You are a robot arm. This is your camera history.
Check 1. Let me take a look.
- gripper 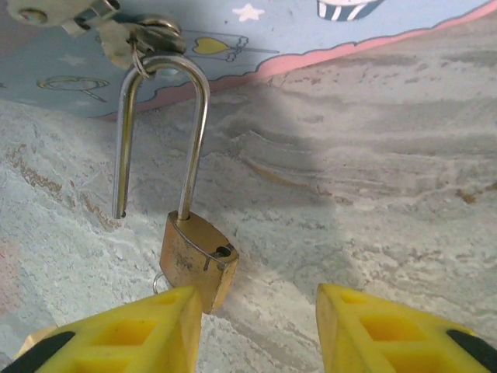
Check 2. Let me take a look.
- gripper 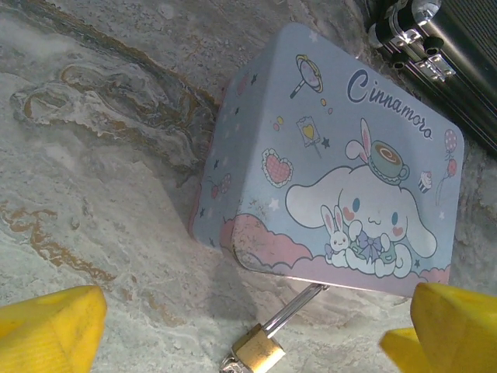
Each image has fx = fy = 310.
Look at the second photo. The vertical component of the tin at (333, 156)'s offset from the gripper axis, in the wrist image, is 1.5 cm up.
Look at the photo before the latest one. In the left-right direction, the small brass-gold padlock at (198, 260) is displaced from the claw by 1.9 cm left.
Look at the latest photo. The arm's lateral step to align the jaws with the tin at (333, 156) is 4.2 cm right.
